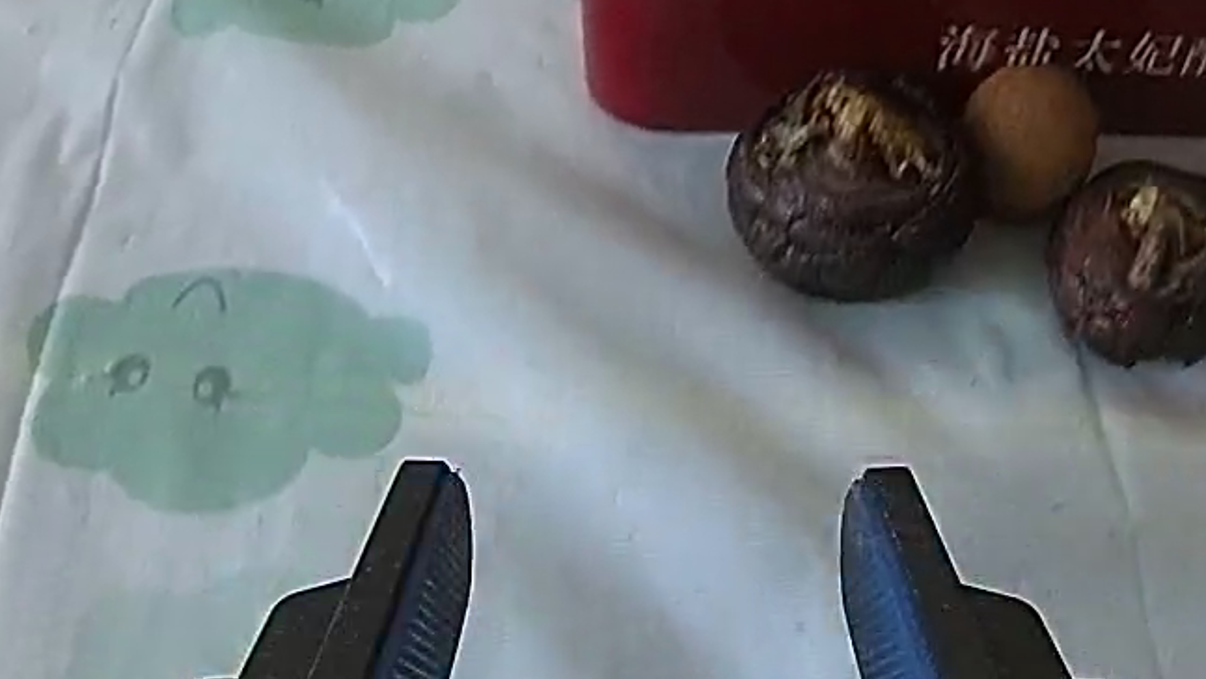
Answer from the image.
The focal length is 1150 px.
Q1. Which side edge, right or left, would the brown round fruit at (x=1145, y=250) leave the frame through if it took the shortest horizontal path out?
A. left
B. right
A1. B.

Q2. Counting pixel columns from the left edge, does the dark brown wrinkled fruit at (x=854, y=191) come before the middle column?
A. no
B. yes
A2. A.

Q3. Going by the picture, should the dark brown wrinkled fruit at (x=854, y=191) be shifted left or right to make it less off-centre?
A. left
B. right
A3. A.

